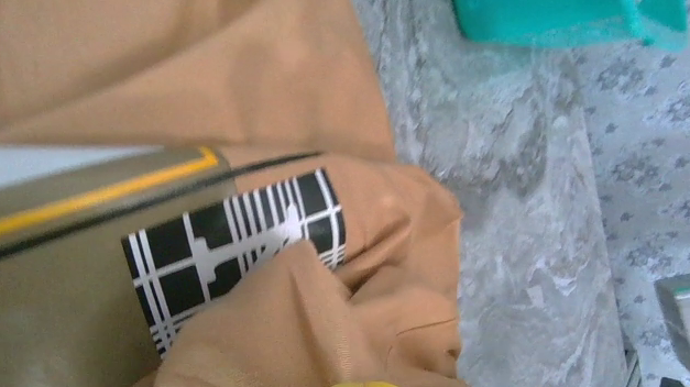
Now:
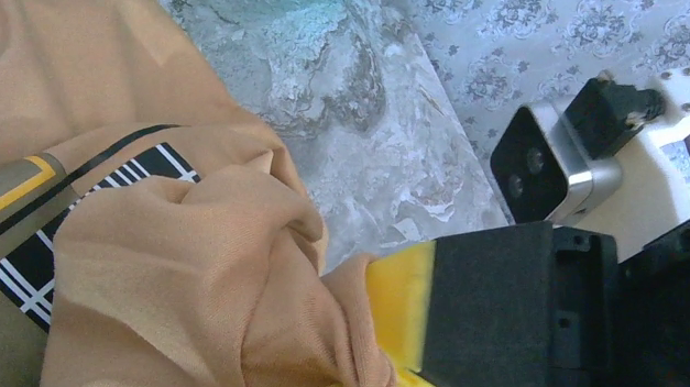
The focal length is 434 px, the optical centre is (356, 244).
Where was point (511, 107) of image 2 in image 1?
[654, 197]
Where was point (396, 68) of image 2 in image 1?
[559, 139]
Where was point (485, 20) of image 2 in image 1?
[655, 109]
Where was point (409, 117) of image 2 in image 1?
[559, 188]
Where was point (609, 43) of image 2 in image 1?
out of view
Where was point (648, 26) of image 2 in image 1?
out of view
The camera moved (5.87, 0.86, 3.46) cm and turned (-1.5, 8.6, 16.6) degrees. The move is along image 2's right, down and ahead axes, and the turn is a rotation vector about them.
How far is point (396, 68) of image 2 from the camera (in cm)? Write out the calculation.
In image 1: (559, 139)
Lens distortion: small
Corrected for the turn = (559, 139) rotated by (1.5, -8.6, -16.6) degrees = (449, 90)
Shift in x = 449 − 396 = 53 px
Pixels from centre = 449 − 356 = 93 px
Depth = (focal length × move right − pixels from centre × move ahead) ÷ shift = (434 × 5.87 − 93 × 3.46) ÷ 53 = (2547.58 − 321.78) ÷ 53 = 2225.8 ÷ 53 = 42.0 cm
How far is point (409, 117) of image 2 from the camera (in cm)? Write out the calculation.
In image 1: (559, 188)
Lens distortion: small
Corrected for the turn = (559, 188) rotated by (1.5, -8.6, -16.6) degrees = (462, 136)
Shift in x = 462 − 409 = 53 px
Pixels from centre = 462 − 356 = 106 px
Depth = (focal length × move right − pixels from centre × move ahead) ÷ shift = (434 × 5.87 − 106 × 3.46) ÷ 53 = (2547.58 − 366.76) ÷ 53 = 2180.82 ÷ 53 = 41.1 cm
